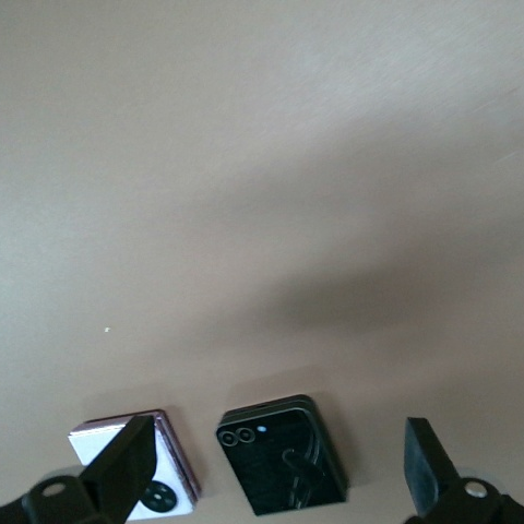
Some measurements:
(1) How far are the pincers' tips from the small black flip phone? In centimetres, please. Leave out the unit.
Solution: 14.2
